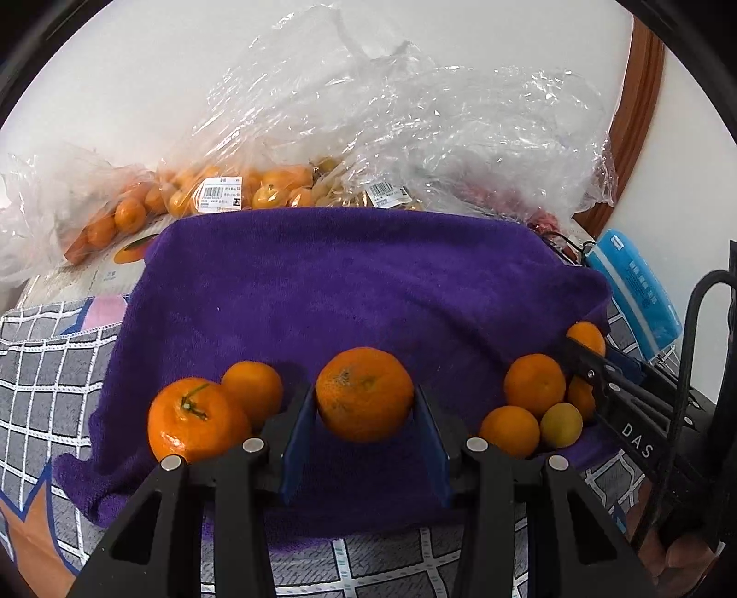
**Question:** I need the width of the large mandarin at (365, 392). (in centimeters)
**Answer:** Approx. 4.0 centimeters.

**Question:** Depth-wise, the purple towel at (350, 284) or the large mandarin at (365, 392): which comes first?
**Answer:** The large mandarin.

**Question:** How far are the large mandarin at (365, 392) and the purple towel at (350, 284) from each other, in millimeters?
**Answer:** Approx. 112 millimeters.

